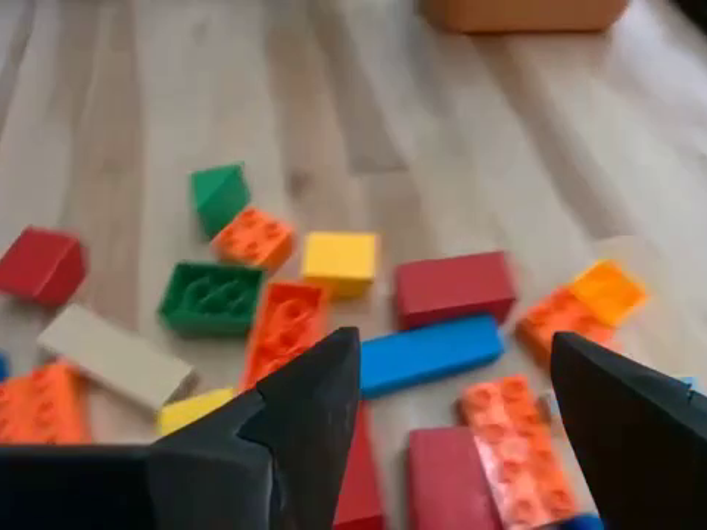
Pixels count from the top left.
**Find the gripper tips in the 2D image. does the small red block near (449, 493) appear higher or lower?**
lower

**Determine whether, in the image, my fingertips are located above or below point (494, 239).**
below

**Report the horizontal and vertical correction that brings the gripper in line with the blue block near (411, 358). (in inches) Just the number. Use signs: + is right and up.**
(-0.5, -2.6)

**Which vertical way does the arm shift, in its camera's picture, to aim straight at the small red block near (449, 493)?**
down

